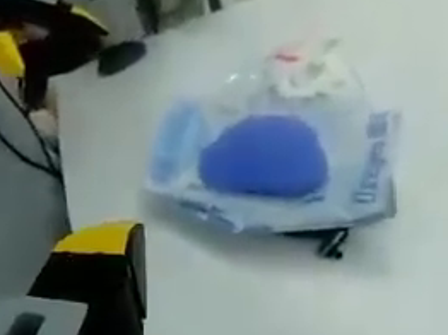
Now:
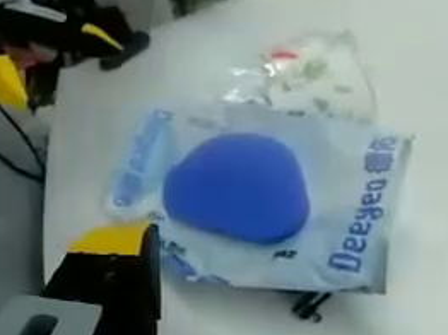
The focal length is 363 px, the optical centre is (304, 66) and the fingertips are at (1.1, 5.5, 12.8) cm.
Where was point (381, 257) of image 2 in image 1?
[390, 191]
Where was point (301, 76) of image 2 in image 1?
[305, 73]
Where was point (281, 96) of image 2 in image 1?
[289, 89]
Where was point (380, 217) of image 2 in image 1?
[384, 165]
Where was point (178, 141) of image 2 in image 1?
[209, 125]
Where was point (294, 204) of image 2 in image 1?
[316, 164]
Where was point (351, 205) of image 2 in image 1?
[361, 161]
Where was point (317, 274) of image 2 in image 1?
[343, 209]
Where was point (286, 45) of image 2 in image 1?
[285, 49]
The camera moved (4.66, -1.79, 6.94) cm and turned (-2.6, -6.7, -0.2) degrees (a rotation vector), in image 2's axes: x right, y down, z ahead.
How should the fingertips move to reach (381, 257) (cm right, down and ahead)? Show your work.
Same point in image 1: (390, 191)
Lens distortion: too large to triangulate
Depth ≈ 15.2 cm
Right of the camera ≈ 3.6 cm
Down from the camera ≈ 9.1 cm
From the fingertips = (right, down, depth) − fingertips = (3.6, 9.1, 15.2) − (1.1, 5.5, 12.8) = (2.5, 3.6, 2.4) cm
Between the fingers? no
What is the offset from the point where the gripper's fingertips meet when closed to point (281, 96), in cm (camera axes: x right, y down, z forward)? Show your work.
Same point in image 1: (289, 89)
Lens distortion: small
With the camera's turn undone = (289, 89) rotated by (2.6, 6.7, 0.2) degrees = (331, 73)
Parallax in x = 331 − 281 = 50 px
Pixels from centre = 331 − 304 = 27 px
Depth = (focal length × move right − pixels from centre × move ahead) / parallax = (363 × 4.66 − 27 × 6.94) / 50 = (1691.58 − 187.38) / 50 = 1504.2 / 50 = 30.1 cm
Right of the camera = (x − centre x) × depth / focal length = (281 − 304) × 30.1 / 363 = -1.9 cm
Down from the camera = (y − centre y) × depth / focal length = (96 − 66) × 30.1 / 363 = 2.5 cm
From the fingertips = (right, down, depth) − fingertips = (-1.9, 2.5, 30.1) − (1.1, 5.5, 12.8) = (-3.0, -3.0, 17.3) cm
Between the fingers? no
